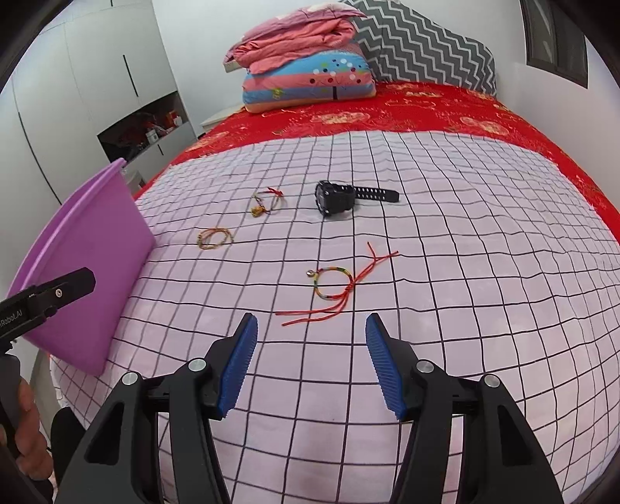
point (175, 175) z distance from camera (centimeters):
65
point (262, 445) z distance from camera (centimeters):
17
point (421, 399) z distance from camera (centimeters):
6
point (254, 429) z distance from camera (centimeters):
18
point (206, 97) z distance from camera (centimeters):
168
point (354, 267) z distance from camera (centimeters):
29
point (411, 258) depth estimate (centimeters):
28
